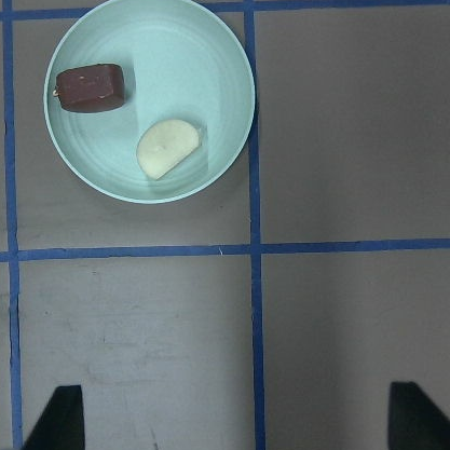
Input: The cream-white bun at (168, 149) closer than 20cm to the fingertips? (yes/no)
Output: No
Input: How far must you still advance to be level with the reddish-brown bun at (91, 87) (centimetres)? Use a full sentence.
Output: Along the gripper's pointing direction, the reddish-brown bun at (91, 87) lies ahead of the fingertips by 31.3cm.
Input: Where is the reddish-brown bun at (91, 87) left-right relative to the gripper fingers, and how far (centimetres)? Use a full sentence.
Output: The side offset from the fingertips to the reddish-brown bun at (91, 87) works out to 10.7cm to the left.
